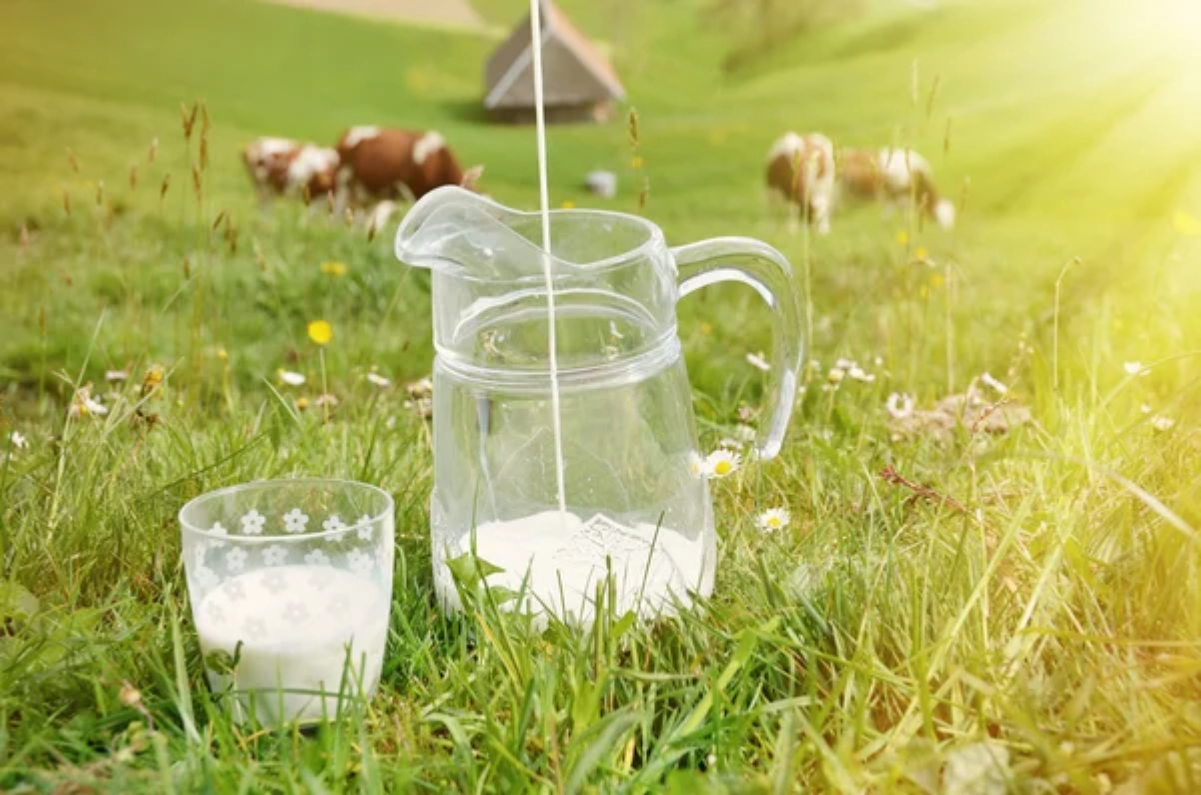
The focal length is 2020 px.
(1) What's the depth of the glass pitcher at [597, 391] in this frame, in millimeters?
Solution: Approx. 946 millimeters
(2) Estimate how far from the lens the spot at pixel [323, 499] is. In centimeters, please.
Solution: Approx. 92.9 centimeters
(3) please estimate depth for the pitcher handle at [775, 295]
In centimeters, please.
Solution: Approx. 98.2 centimeters
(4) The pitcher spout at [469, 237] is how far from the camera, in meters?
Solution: Approx. 0.936 meters
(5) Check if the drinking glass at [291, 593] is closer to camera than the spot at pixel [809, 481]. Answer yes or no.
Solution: Yes
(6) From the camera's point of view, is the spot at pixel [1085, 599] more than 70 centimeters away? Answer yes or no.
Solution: Yes
